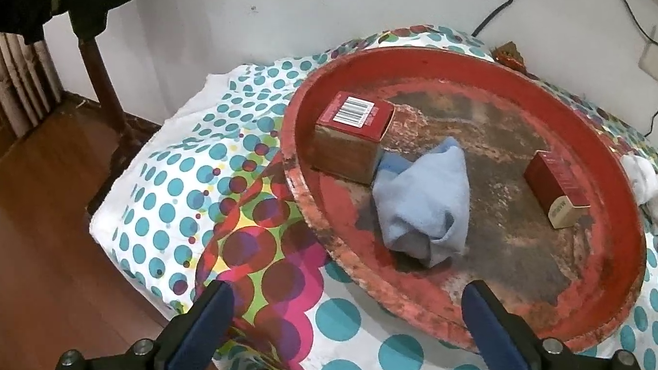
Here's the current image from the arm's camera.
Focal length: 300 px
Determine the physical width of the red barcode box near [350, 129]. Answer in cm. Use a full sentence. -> The red barcode box near [350, 129] is roughly 4.3 centimetres across.
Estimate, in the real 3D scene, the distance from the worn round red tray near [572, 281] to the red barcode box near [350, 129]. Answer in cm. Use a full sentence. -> The red barcode box near [350, 129] lies at a distance from the worn round red tray near [572, 281] of about 19.6 centimetres.
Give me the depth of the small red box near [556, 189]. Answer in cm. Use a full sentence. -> The camera sees the small red box near [556, 189] at a depth of 19.7 centimetres.
